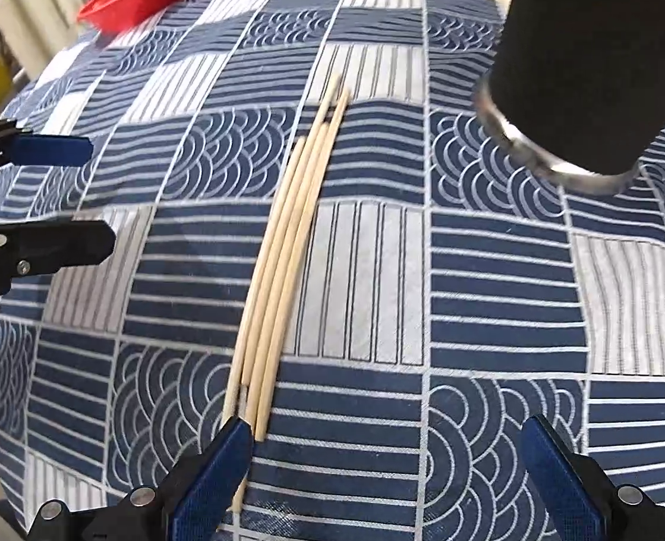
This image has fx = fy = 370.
Pixel (453, 430) is how far from the camera? I need it in mm.
Answer:
124 millimeters
What's the spatial distance between pixel (377, 90) and pixel (556, 507)? I need it in mm.
Answer:
223 millimeters
what is distance of pixel (377, 90) to the camera
I need it in mm.
Answer:
205 millimeters
